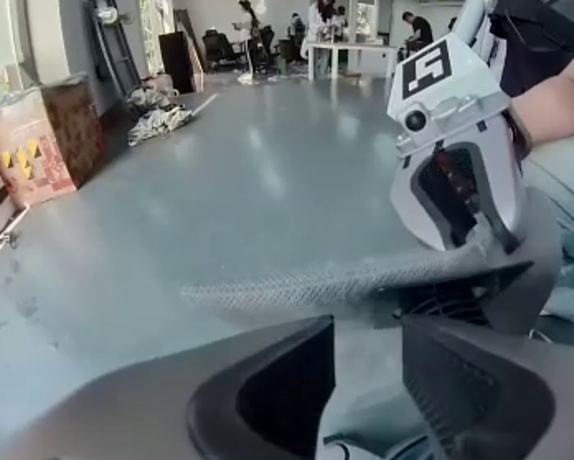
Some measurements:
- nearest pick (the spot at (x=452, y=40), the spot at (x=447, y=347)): The spot at (x=447, y=347)
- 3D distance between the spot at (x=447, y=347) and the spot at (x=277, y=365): 6 centimetres
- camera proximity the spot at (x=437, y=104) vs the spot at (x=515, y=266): The spot at (x=515, y=266)
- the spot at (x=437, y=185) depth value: 15 centimetres
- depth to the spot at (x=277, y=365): 9 centimetres
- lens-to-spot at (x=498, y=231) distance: 9 centimetres
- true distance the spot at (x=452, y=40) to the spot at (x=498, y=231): 16 centimetres
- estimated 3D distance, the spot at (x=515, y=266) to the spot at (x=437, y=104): 13 centimetres
